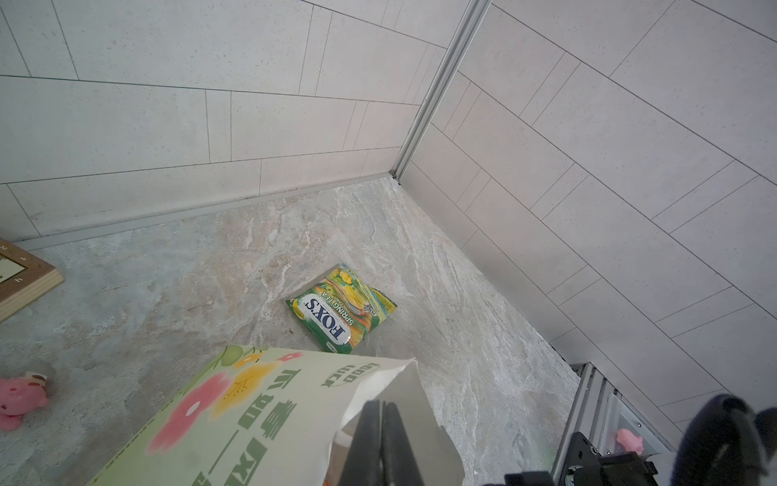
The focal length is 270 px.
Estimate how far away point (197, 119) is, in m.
0.432
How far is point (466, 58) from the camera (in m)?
0.677
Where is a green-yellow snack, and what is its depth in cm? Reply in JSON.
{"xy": [341, 308], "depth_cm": 46.1}
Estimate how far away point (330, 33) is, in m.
0.470
